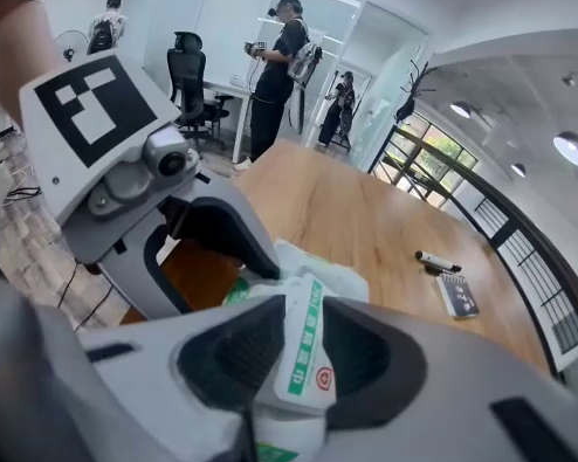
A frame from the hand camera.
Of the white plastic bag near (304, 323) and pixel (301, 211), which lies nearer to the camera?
white plastic bag near (304, 323)
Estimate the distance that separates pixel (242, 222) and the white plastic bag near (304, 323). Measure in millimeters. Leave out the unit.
96
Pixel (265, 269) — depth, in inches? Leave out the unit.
5.9
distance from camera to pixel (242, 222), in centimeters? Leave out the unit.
14.4
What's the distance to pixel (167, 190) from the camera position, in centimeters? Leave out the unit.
10.8
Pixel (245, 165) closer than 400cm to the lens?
Yes.
